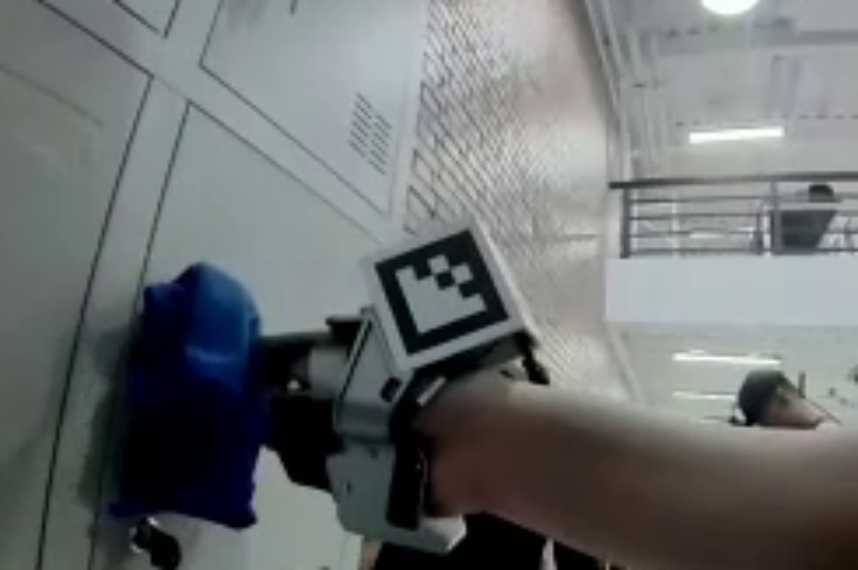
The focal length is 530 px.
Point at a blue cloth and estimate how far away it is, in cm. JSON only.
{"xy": [201, 417], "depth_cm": 27.5}
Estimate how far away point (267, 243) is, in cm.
38.6
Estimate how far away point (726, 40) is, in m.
3.543
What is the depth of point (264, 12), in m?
0.368
